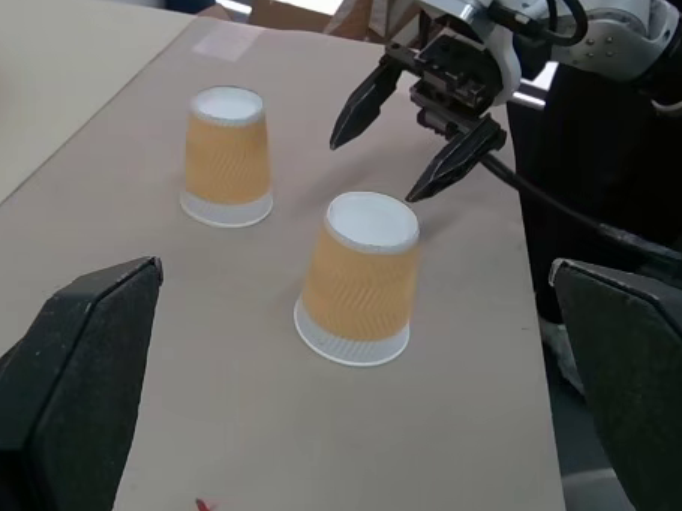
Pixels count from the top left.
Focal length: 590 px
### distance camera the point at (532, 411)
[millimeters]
Around 335 mm.

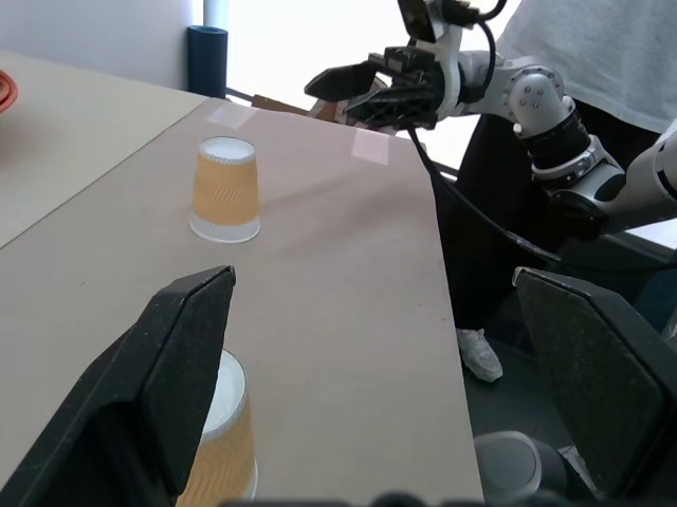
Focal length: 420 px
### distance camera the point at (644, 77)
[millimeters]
Around 740 mm.

